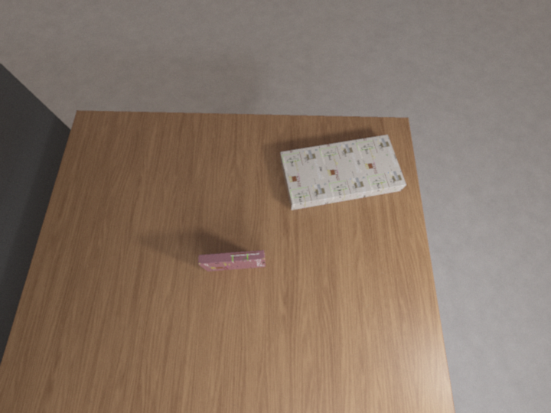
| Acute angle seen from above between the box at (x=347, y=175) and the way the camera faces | 78 degrees |
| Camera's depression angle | 70 degrees |
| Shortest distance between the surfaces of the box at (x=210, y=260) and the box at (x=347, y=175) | 0.123 meters |
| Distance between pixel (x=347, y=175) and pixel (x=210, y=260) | 0.346 meters |
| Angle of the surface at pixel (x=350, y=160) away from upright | 90 degrees |
